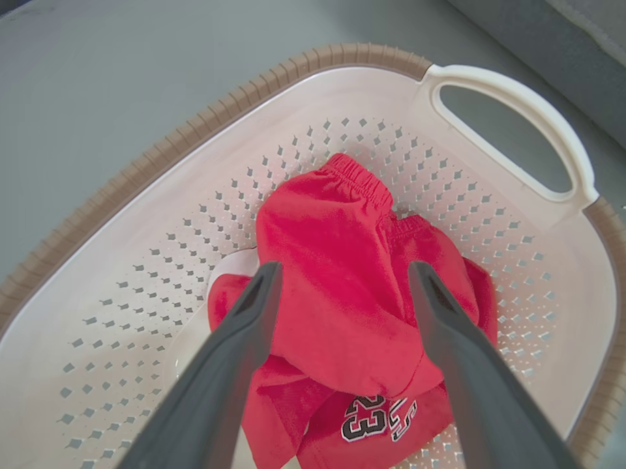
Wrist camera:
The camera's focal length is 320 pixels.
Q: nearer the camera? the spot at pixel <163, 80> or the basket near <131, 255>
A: the basket near <131, 255>
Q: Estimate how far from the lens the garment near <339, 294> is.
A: about 204 millimeters
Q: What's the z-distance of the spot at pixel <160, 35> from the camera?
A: about 408 millimeters
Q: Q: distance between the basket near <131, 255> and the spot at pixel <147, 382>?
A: about 130 millimeters
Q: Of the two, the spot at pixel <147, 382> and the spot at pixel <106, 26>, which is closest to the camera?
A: the spot at pixel <147, 382>
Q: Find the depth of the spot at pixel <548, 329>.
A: about 179 millimeters
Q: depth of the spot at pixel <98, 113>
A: about 377 millimeters
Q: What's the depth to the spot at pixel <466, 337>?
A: about 68 millimeters
